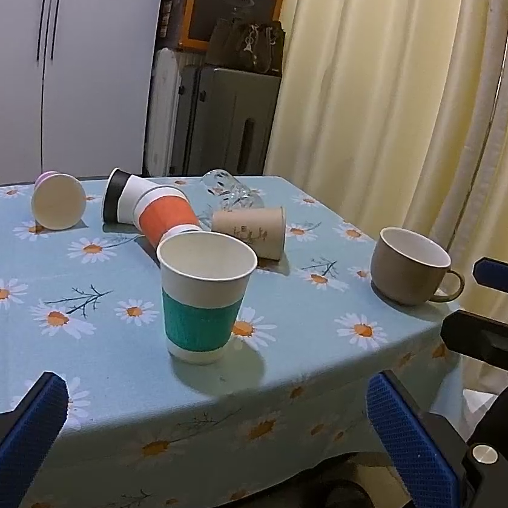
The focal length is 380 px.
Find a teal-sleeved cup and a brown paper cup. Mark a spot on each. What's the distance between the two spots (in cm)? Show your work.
Teal-sleeved cup: at (195, 313), depth: about 27.2 cm
Brown paper cup: at (260, 229), depth: about 43.8 cm
Gap in the image plane: about 10.4 cm
Depth gap = 43.8 - 27.2 = 16.6 cm
Distance = sqrt(gap in the image plane^2 + depth gap^2) = sqrt(10.4^2 + 16.6^2) = 19.6 cm
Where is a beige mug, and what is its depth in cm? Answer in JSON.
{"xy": [407, 267], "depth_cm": 39.4}
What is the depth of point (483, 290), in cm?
81.6
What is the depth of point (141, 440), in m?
0.261
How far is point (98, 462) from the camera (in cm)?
25.4
